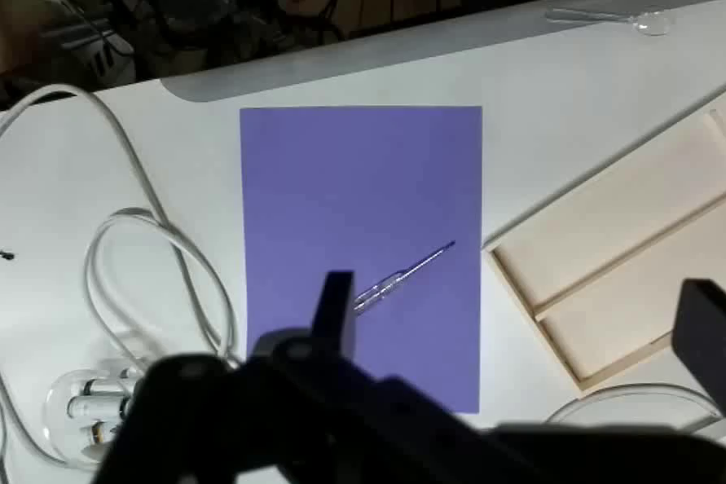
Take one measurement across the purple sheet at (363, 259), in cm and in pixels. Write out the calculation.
Real size ≈ 25.6 cm
Edges: (246, 259), (479, 259)
Size in the image = 479 - 246 = 233 px
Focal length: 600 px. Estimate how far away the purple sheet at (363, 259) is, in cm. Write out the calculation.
Distance = focal length * real size / size in the image = 600 * 25.6 / 233 = 65.9 cm
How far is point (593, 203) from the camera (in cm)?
59.4
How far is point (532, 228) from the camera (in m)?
0.61
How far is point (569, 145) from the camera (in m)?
0.59
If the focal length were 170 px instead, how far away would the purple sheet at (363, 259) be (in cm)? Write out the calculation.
Distance = focal length * real size / size in the image = 170 * 25.6 / 233 = 18.7 cm
